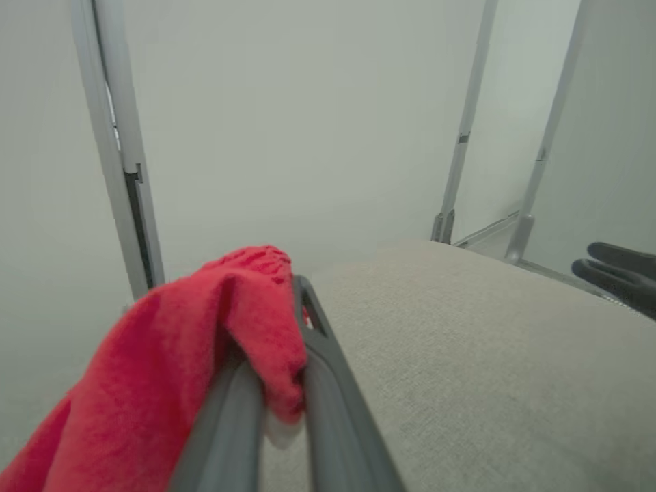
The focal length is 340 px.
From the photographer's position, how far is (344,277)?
539 millimetres

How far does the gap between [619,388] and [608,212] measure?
2.009 feet

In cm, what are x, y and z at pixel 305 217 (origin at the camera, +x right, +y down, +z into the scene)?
(-5.8, -7.2, 86.4)

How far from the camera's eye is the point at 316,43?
71.2 cm

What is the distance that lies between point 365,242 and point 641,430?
80.1cm

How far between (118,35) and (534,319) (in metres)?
0.723

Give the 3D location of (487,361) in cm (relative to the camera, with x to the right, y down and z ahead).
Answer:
(17.0, 12.4, 37.1)

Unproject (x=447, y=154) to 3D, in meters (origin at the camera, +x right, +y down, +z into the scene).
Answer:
(0.401, -0.310, 1.197)

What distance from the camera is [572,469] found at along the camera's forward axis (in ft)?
0.865

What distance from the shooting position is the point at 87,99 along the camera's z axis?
477 mm

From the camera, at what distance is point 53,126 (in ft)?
1.495

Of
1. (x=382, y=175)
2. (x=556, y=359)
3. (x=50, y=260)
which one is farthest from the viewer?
(x=382, y=175)

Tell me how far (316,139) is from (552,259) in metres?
0.685

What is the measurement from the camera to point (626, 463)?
0.889ft

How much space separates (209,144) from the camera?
0.630 m

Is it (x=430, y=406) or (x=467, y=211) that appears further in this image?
(x=467, y=211)

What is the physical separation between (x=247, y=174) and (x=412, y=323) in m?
0.467

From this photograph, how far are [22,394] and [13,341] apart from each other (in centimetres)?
33.5

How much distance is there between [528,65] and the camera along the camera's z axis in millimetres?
1192

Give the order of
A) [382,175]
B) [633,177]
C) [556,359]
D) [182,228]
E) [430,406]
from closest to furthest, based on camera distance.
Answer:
[430,406], [556,359], [182,228], [633,177], [382,175]

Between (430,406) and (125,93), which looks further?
(125,93)

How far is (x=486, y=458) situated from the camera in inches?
10.30

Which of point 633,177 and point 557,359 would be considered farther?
point 633,177
